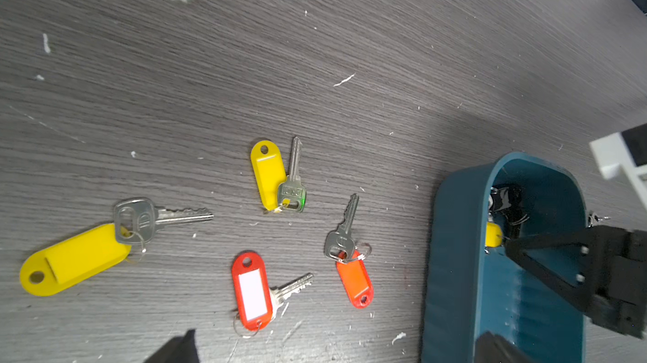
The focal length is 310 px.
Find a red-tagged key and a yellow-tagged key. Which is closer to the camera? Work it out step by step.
Red-tagged key: at (354, 274), depth ≈ 24.9 cm
Yellow-tagged key: at (89, 253), depth ≈ 16.8 cm
Compare the depths: 16.8 < 24.9
Closer: yellow-tagged key
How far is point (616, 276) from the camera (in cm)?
21.8
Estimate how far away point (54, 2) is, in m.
0.169
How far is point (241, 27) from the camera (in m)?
0.218
